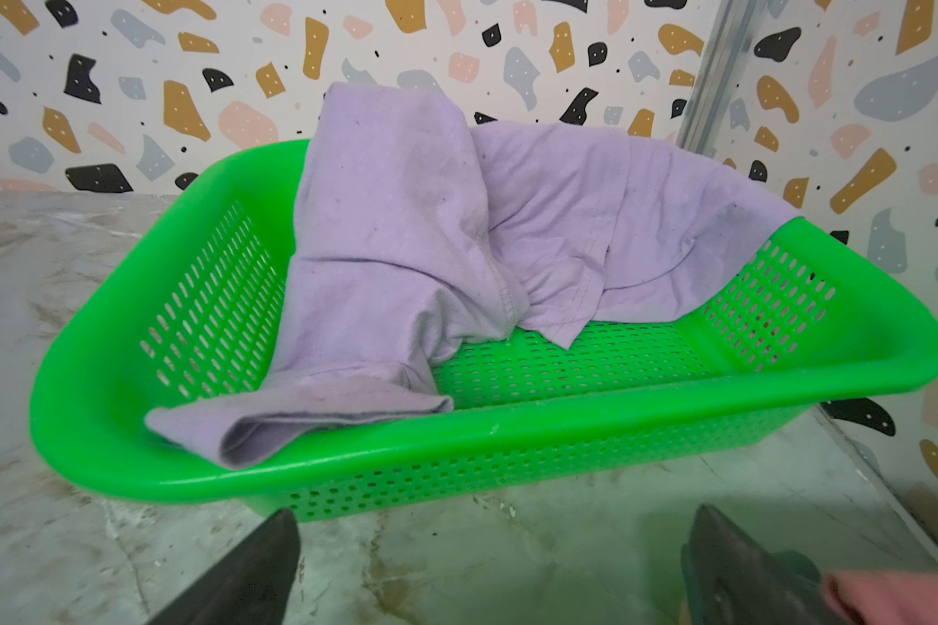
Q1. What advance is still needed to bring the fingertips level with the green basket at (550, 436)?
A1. Along the gripper's pointing direction, the green basket at (550, 436) lies ahead of the fingertips by 3.9 cm.

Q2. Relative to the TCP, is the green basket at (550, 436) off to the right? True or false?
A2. true

